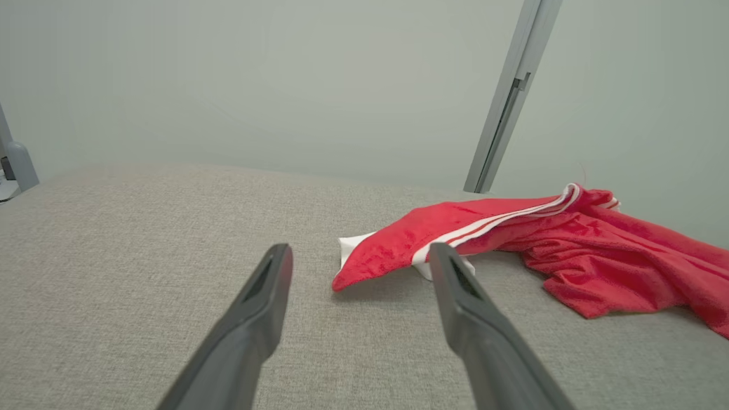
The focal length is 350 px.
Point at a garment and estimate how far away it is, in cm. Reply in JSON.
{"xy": [623, 265], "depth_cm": 27.4}
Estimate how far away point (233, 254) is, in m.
0.276
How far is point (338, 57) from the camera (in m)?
0.625
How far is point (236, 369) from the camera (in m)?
0.068
